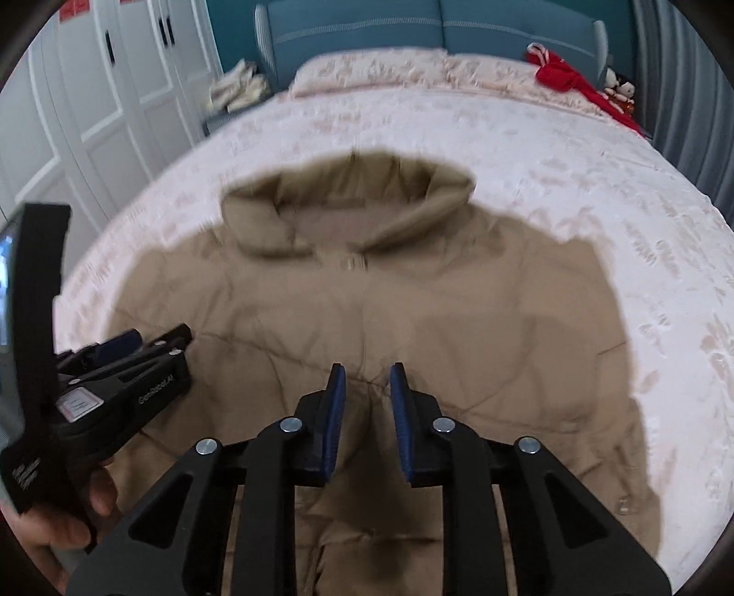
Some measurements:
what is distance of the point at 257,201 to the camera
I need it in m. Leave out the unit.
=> 0.272
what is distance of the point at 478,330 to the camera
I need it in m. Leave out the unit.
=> 0.149
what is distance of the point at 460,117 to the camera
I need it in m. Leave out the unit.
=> 0.540
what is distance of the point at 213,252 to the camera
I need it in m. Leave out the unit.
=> 0.264
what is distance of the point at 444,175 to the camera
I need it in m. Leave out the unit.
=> 0.222
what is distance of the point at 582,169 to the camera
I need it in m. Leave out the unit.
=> 0.363
